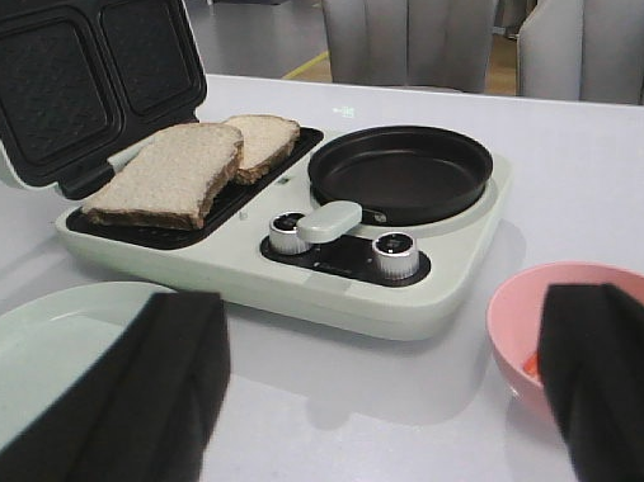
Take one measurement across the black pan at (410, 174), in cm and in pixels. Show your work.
Physical span ≈ 15.6 cm
Edges: (309, 175), (489, 175)
Span in pixels = 489 - 309 = 180 px
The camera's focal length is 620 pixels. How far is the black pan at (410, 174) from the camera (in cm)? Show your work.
Distance from the camera = focal length × physical span / span in pixels = 620 × 15.6 / 180 = 53.7 cm
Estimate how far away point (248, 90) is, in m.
0.998
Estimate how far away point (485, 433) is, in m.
0.387
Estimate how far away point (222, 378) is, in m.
0.106
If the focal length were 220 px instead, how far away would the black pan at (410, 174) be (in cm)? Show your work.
Distance from the camera = focal length × physical span / span in pixels = 220 × 15.6 / 180 = 19.1 cm
